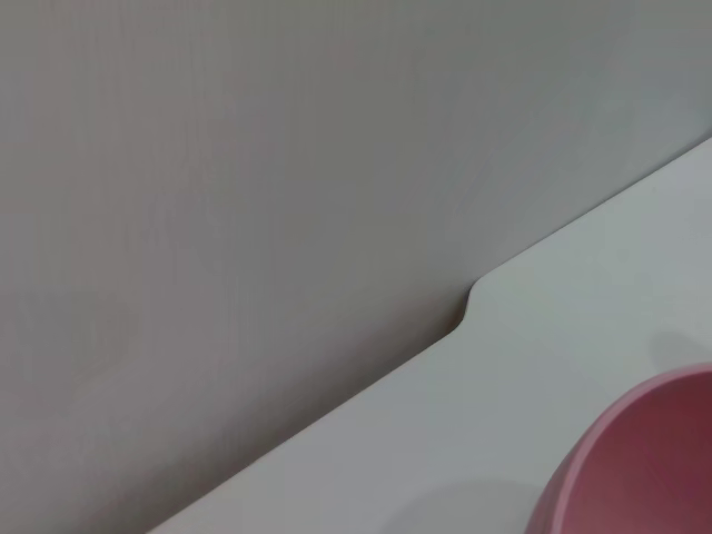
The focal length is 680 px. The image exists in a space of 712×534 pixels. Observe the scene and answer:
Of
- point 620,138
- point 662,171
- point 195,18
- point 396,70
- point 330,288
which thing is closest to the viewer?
point 195,18

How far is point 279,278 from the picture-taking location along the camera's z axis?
0.320 meters

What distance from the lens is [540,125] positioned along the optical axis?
412mm

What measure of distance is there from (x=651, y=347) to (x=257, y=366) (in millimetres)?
250

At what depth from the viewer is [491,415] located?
1.246 ft

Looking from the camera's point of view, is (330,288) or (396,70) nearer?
(396,70)

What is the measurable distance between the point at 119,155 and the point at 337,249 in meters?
0.136

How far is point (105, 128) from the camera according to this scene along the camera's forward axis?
0.716 feet

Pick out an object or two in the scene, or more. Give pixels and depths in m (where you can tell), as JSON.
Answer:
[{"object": "grey wall", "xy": [245, 167], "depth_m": 0.267}, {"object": "pink bowl", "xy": [640, 468]}]

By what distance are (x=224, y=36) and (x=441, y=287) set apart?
24.9 centimetres

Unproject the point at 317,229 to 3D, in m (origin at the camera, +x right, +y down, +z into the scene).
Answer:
(-0.015, -0.019, 0.319)

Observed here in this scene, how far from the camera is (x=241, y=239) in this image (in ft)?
0.946

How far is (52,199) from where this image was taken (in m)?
0.219

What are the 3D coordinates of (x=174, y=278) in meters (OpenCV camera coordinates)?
(-0.070, 0.004, 0.274)

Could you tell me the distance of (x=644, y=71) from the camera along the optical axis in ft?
1.549

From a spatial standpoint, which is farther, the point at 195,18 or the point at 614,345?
the point at 614,345

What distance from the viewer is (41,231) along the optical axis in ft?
0.731

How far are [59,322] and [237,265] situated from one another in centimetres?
7.7
